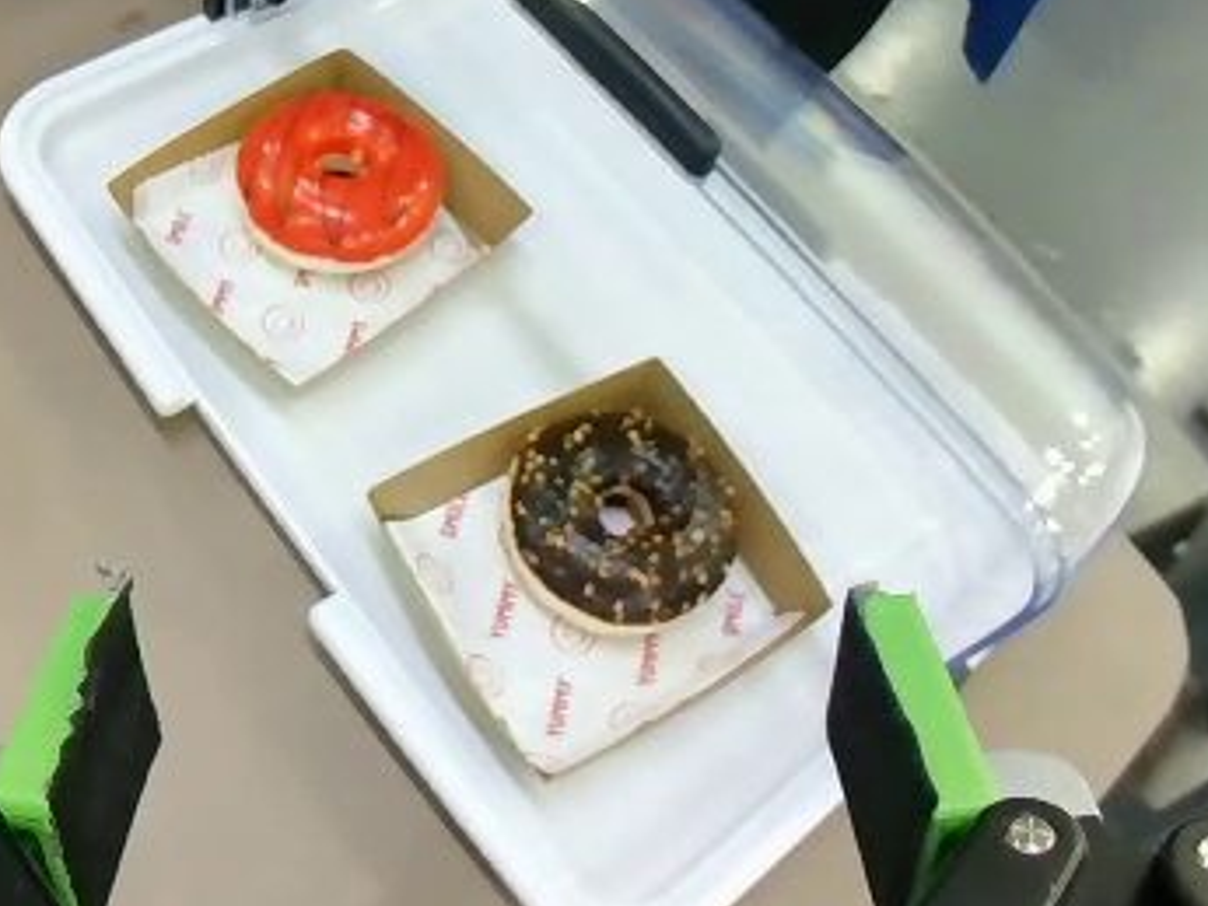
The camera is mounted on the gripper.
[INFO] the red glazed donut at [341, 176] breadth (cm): 8.9
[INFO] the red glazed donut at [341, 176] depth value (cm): 55.1
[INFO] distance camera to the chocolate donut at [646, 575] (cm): 46.9
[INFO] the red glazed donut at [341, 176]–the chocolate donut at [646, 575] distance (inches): 8.5
